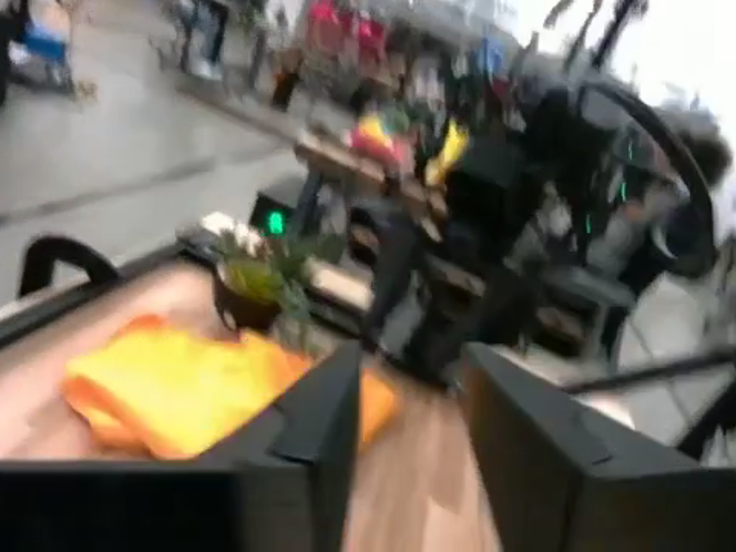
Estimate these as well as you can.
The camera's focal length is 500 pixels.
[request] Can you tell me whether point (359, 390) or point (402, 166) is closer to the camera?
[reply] point (359, 390)
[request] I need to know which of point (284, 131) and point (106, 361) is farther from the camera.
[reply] point (284, 131)
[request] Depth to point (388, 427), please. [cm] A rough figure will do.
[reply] 55 cm
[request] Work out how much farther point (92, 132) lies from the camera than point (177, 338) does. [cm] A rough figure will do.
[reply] 285 cm
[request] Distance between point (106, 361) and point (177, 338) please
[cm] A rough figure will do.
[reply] 9 cm
